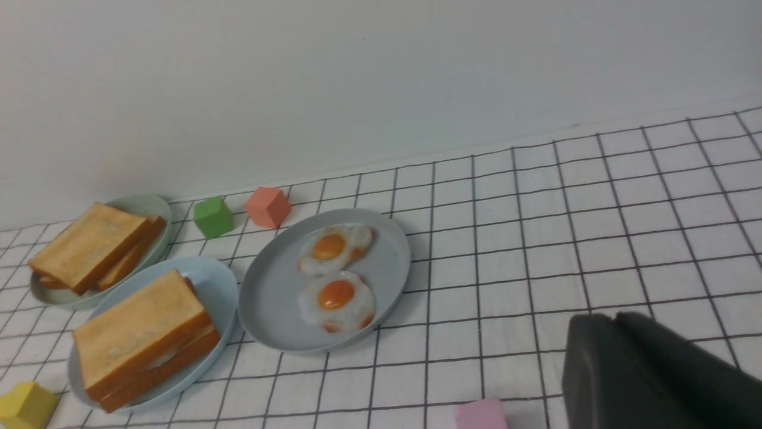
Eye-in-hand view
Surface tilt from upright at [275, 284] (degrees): 87
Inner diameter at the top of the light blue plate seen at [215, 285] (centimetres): 18
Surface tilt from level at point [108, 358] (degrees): 12
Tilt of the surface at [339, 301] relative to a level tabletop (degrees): 10
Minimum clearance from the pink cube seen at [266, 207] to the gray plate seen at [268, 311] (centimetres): 4
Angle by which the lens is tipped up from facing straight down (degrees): 48
